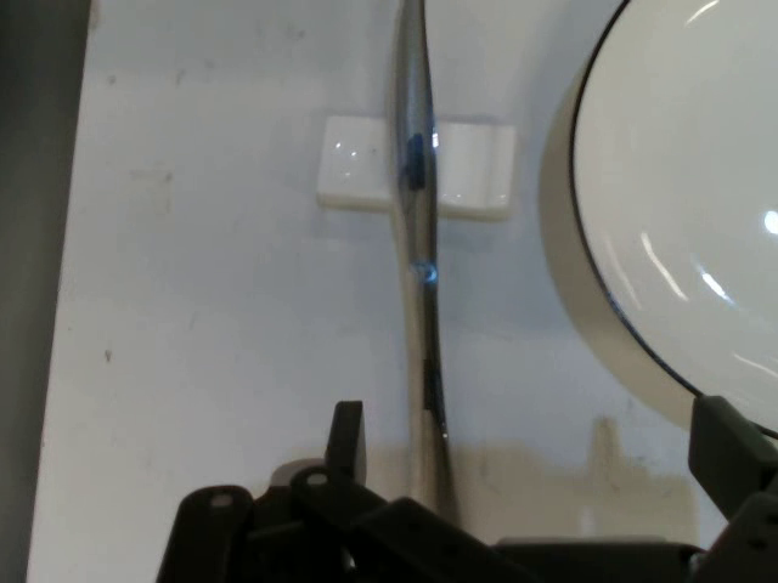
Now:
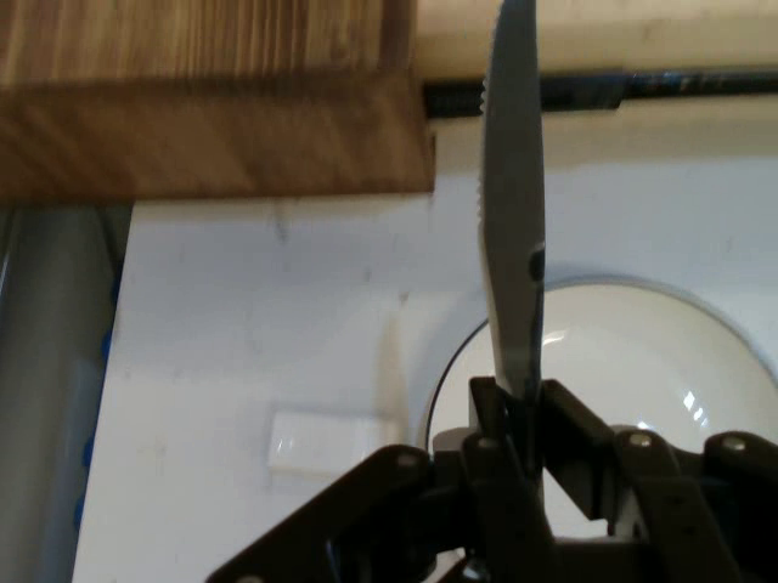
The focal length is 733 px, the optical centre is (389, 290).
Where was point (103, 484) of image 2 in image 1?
[90, 227]
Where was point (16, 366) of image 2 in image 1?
[11, 139]
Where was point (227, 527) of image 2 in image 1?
[264, 284]
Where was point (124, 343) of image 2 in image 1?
[106, 33]
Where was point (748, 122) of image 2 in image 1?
out of view
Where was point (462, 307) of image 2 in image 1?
out of view
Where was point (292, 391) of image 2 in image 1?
[350, 94]
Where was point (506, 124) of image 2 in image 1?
out of view
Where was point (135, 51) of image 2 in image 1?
out of view
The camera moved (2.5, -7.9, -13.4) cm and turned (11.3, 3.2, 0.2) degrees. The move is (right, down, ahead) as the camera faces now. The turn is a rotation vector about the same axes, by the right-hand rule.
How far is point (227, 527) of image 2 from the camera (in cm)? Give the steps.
Match in image 1: (264, 284)
Lens distortion: small
Corrected for the turn = (264, 284) rotated by (-11.3, -3.2, -0.2) degrees = (219, 432)
Disparity in y = 432 - 527 = -95 px
Pixels from centre = 432 - 290 = 142 px
Depth = (focal length * move down - pixels from centre * move ahead) / disparity = (733 * (-7.9) - 142 * (-13.4)) / (-95) = (-5790.7 - (-1902.8)) / (-95) = -3887.9 / (-95) = 40.9 cm
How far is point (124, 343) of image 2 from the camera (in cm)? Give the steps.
Match in image 1: (106, 33)
Lens distortion: small
Corrected for the turn = (106, 33) rotated by (-11.3, -3.2, -0.2) degrees = (72, 184)
Disparity in y = 184 - 343 = -159 px
Pixels from centre = 184 - 290 = -106 px
Depth = (focal length * move down - pixels from centre * move ahead) / disparity = (733 * (-7.9) - (-106) * (-13.4)) / (-159) = (-5790.7 - 1420.4) / (-159) = -7211.1 / (-159) = 45.4 cm
